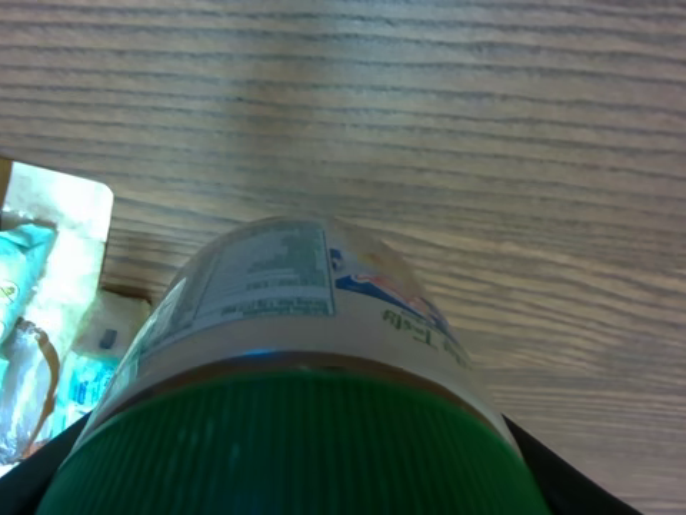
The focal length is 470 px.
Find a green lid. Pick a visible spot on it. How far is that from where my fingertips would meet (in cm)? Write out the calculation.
Where the fingertips would meet: at (306, 425), depth ≈ 9.5 cm
Green lid: at (293, 441), depth ≈ 5.2 cm
Ahead = object depth - fingertip depth = 5.2 - 9.5 = -4.3 cm
Right of the fingertips ≈ -0.1 cm
Down from the fingertips ≈ -1.4 cm
Total distance = √(ahead² + right² + down²) = √((-4.3)² + (-0.1)² + (-1.4)²) = 4.5 cm
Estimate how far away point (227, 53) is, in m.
0.191
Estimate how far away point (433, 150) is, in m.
0.210
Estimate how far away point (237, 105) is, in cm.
20.0
